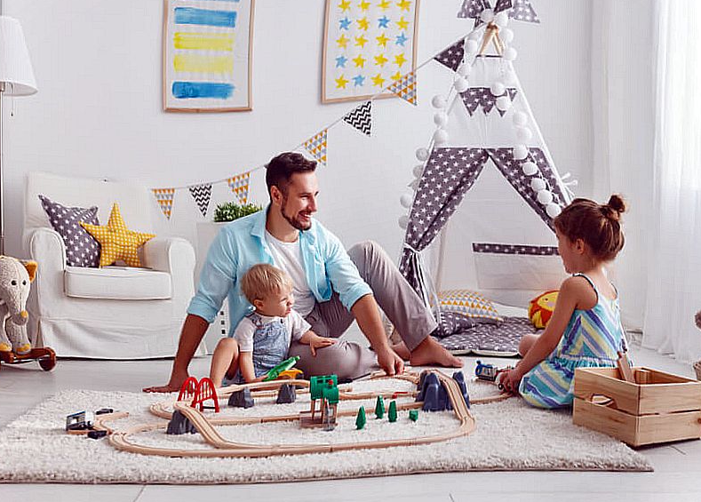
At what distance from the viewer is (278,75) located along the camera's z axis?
4.12 m

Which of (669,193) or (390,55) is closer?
(669,193)

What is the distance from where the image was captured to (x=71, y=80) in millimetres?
3963

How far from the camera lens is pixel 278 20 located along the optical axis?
13.4ft

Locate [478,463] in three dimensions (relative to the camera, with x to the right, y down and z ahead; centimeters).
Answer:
(24, 41, 158)

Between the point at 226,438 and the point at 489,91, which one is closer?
the point at 226,438

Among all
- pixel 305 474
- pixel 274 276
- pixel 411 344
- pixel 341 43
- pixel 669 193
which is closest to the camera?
pixel 305 474

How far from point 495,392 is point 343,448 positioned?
2.40 feet

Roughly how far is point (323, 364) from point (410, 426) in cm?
56

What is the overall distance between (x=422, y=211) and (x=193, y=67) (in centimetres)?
146

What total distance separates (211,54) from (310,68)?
500 millimetres

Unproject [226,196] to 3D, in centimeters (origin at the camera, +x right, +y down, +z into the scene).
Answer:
(-59, -26, 391)

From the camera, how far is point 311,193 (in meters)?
2.34

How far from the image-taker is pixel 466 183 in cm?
341

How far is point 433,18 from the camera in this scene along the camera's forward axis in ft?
13.8

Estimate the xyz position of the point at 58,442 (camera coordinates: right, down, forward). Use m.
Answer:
(-0.61, 0.40, 1.72)

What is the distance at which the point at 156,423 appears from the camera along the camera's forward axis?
185 cm

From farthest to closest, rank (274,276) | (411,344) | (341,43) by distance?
(341,43) → (411,344) → (274,276)

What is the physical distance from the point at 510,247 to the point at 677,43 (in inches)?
42.6

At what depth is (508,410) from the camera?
2.03 m

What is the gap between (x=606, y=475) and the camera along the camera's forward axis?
61.2 inches

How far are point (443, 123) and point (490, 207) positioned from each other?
505 mm

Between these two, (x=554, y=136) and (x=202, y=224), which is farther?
(x=554, y=136)
